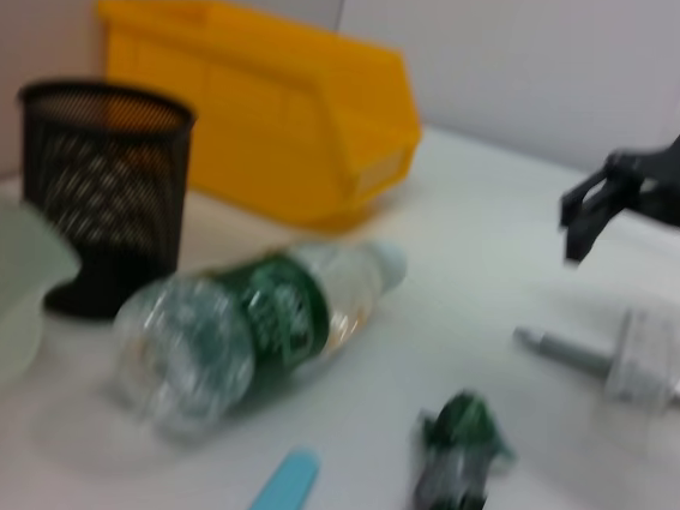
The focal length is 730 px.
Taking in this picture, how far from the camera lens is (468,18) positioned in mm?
841

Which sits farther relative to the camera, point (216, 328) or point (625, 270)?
point (625, 270)

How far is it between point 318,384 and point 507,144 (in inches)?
23.04

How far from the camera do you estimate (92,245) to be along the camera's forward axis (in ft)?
1.125

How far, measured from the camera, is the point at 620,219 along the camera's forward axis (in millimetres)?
696

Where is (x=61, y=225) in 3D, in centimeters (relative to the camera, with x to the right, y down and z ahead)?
(-12.9, -1.4, 33.8)

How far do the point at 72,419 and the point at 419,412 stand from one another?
0.157 m

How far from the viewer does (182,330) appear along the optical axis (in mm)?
273

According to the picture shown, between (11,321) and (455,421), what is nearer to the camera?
(11,321)

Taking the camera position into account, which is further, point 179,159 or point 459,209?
point 459,209

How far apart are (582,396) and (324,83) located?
0.239 meters

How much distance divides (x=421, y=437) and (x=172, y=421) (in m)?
0.114

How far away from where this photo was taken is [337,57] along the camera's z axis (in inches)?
22.91

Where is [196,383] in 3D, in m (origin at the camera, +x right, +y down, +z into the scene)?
(-0.054, 0.049, 0.274)

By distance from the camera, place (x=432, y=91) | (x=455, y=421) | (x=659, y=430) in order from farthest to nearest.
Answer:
(x=432, y=91), (x=659, y=430), (x=455, y=421)

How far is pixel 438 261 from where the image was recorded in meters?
0.522

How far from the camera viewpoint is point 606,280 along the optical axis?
55.4 cm

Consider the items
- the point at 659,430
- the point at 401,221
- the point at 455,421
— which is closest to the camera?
the point at 455,421

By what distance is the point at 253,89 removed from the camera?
0.485 metres

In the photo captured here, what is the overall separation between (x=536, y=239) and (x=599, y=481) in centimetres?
29.4

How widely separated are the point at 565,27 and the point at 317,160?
0.454m

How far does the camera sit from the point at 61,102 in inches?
14.50

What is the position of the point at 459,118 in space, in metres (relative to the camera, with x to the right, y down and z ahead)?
(0.143, -0.163, 0.878)
